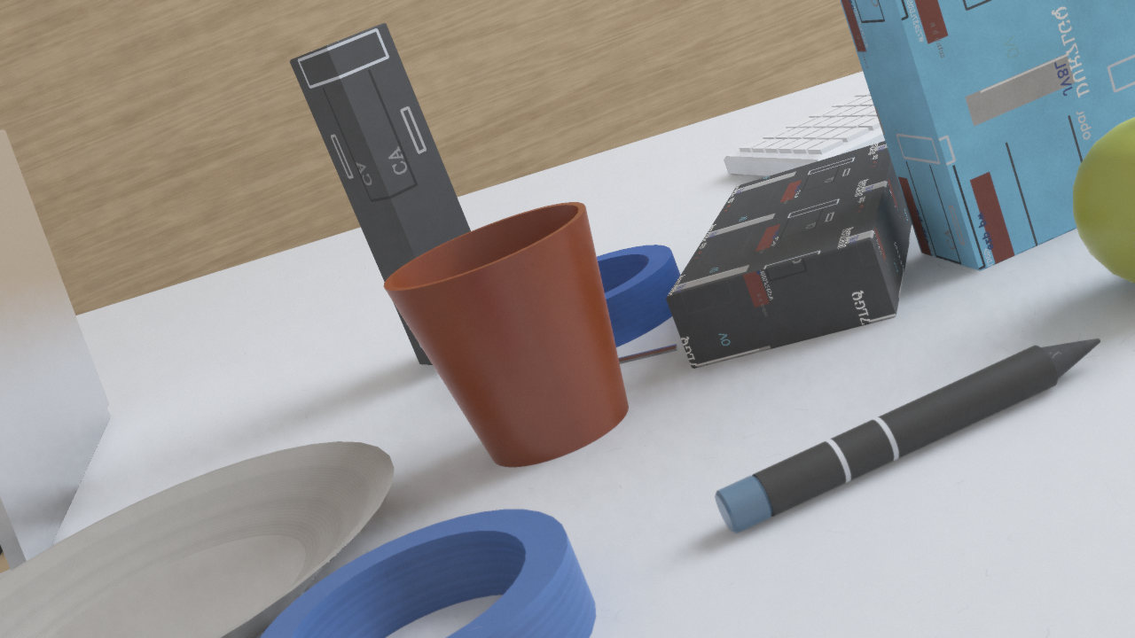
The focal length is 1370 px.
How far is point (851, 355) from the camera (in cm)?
52.9
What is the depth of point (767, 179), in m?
0.717
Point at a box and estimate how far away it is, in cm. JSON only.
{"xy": [381, 150], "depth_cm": 70.3}
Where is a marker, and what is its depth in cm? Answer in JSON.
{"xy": [896, 433], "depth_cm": 42.2}
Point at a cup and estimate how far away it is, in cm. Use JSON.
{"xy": [520, 332], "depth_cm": 52.2}
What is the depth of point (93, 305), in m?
3.384
